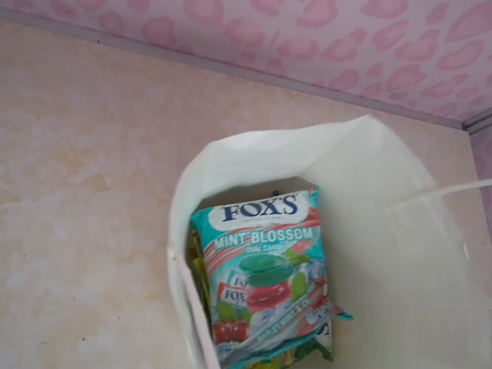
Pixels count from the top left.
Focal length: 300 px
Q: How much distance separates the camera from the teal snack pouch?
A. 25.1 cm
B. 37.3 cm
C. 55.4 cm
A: A.
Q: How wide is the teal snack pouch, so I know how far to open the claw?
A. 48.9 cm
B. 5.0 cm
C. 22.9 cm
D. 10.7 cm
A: D.
